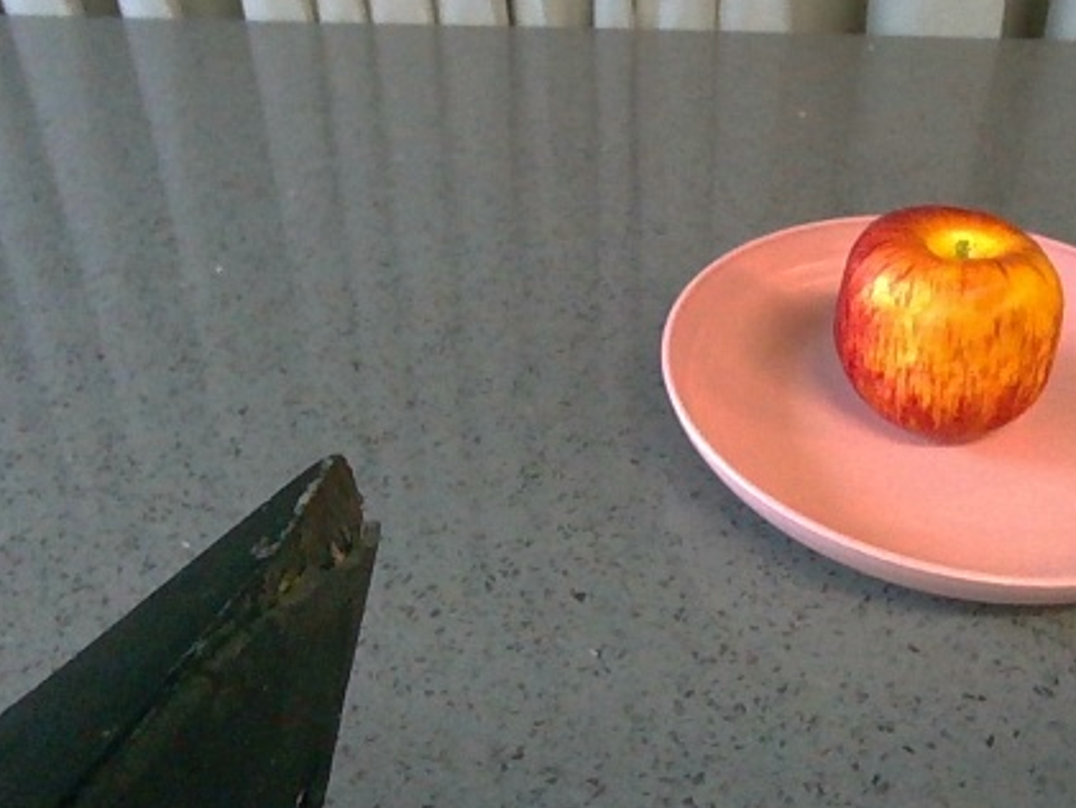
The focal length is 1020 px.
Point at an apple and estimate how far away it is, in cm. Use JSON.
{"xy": [944, 320], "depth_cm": 30.1}
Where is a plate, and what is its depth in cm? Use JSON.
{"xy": [1064, 507], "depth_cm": 30.9}
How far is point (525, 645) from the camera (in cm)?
26.6
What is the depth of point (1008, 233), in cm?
32.7
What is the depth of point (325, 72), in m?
0.646
